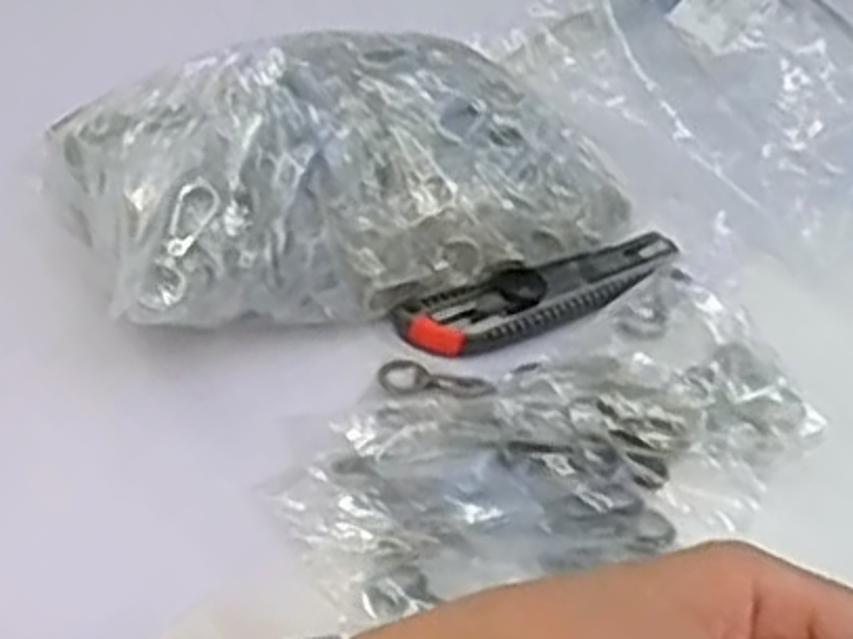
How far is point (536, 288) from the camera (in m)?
0.553
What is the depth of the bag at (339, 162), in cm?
54.5
